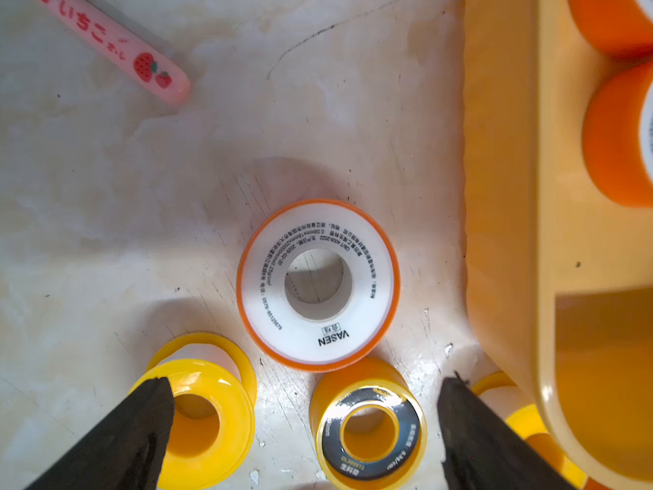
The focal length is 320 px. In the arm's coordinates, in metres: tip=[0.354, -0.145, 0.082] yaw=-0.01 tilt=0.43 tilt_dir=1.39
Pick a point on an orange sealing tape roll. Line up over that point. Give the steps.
Orange sealing tape roll: pixel (317, 284)
Going straight down, the gripper lands at: (288, 338)
Error right in the picture: about 0.016 m
Error up in the picture: about 0.016 m
Picture right, in the arm's axes = (cos(yaw), sin(yaw)) = (cos(-0.01), sin(-0.01)) = (1.000, -0.010)
Picture up, in the arm's axes = (-sin(yaw), cos(yaw)) = (0.010, 1.000)
Move = error right * picture right + error up * picture up = 0.016 * (1.000, -0.010) + 0.016 * (0.010, 1.000) = (0.016, 0.016) m
New position = tip + move = (0.354, -0.145) + (0.016, 0.016) = (0.370, -0.129) m
Length of the move = sqrt(0.016^2 + 0.016^2) = 0.023 m
Lined up before moving (within 0.02 m)? 0.023 >= 0.02, so no
